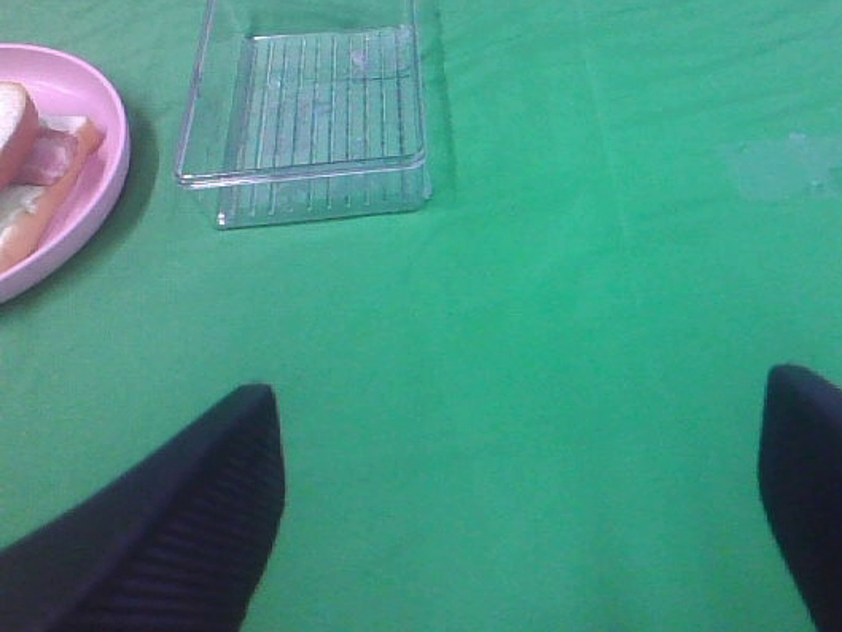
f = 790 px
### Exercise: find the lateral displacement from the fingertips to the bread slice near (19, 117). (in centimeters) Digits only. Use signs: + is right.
-26

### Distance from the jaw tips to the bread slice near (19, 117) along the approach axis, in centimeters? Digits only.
33

